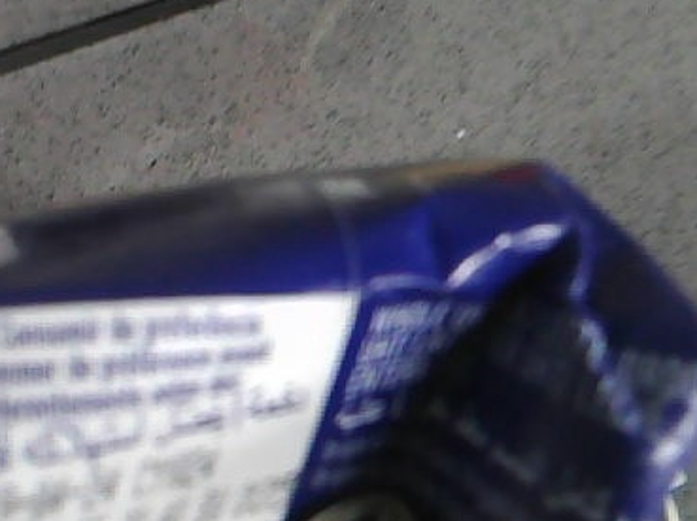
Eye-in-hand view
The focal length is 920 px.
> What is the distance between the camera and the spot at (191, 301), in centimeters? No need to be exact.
6 centimeters
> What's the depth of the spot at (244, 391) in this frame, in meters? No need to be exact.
0.07 meters
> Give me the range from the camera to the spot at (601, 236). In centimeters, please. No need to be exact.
7 centimeters
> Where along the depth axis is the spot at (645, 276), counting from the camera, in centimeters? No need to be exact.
7 centimeters
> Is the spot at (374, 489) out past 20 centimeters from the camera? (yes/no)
No
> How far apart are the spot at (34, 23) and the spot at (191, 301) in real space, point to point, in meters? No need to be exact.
0.38 meters
